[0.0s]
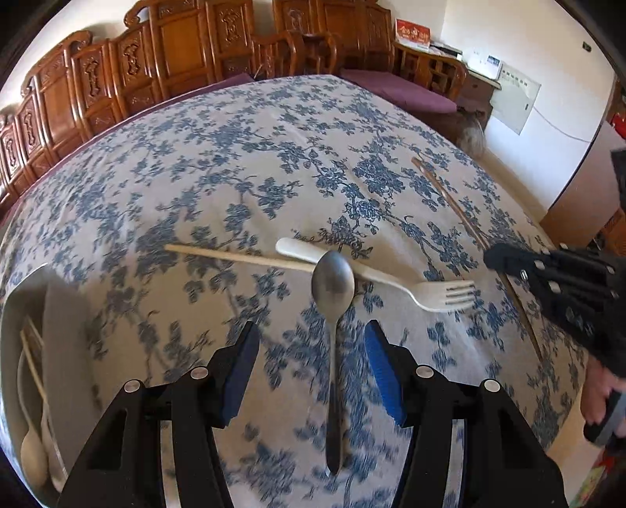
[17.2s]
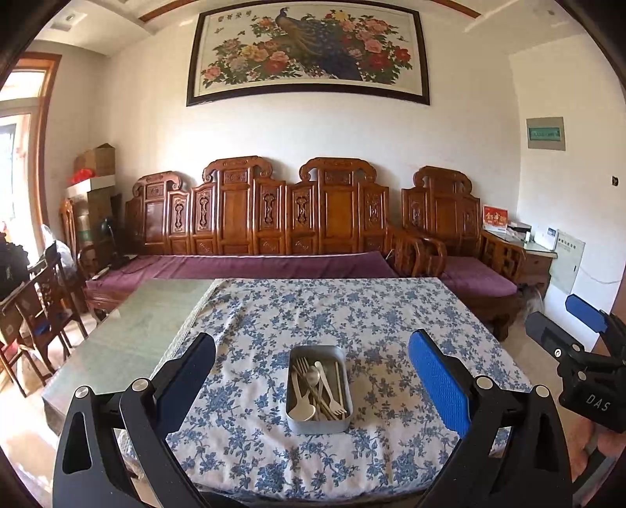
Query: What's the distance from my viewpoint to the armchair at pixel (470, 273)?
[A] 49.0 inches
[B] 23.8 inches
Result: A
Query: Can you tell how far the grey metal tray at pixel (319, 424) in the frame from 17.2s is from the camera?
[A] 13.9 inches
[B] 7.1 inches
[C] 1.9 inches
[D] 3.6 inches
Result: A
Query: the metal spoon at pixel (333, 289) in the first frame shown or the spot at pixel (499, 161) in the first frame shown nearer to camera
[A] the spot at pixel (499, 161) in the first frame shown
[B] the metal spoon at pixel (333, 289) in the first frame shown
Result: B
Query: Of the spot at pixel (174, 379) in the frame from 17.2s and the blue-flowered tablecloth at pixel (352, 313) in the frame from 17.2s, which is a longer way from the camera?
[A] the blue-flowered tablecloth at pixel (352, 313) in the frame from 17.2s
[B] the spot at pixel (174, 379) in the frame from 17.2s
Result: A
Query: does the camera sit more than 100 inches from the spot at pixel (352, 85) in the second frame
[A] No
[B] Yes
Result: A
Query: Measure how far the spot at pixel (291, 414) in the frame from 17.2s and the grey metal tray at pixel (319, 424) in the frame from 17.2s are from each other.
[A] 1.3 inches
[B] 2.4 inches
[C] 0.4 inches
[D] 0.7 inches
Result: B
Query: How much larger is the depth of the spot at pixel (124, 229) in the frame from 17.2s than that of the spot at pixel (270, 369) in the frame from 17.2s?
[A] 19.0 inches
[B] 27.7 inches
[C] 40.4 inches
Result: C
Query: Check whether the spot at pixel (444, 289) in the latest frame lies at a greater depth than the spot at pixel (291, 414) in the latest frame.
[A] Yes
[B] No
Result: A
